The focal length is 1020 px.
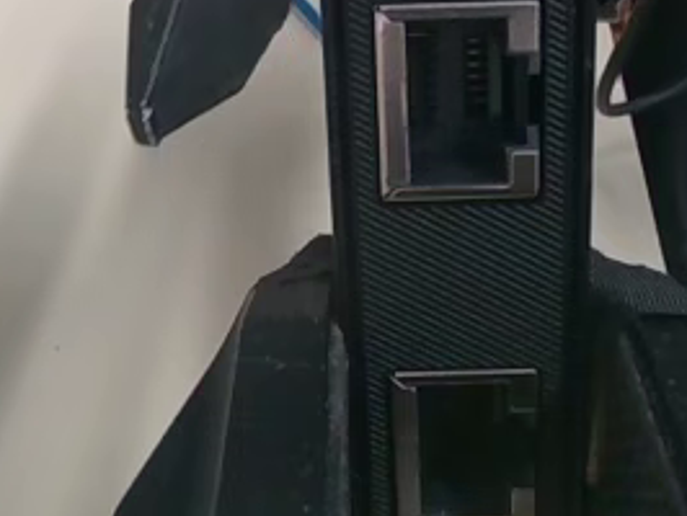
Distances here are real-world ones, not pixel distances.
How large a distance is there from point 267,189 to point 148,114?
8.21 inches

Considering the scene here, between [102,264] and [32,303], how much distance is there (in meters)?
0.025

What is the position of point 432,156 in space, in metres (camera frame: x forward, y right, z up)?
(0.080, 0.007, 0.008)

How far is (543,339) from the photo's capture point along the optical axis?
81 mm

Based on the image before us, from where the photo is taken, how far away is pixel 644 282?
0.272 feet

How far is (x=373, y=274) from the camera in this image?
0.082 meters

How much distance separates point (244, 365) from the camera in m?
0.075

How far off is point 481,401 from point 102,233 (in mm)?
230

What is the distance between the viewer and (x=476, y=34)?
7.9 centimetres

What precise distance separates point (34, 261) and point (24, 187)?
0.099ft

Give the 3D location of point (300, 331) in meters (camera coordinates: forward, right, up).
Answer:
(0.079, -0.003, -0.006)

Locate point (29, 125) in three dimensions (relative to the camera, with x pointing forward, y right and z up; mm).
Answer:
(319, -98, 42)

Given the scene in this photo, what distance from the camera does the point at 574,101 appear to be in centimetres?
7.9

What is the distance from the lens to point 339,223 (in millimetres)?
82

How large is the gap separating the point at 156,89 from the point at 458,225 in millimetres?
59

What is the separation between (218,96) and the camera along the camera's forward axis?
0.142m

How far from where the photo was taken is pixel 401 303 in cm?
8.2
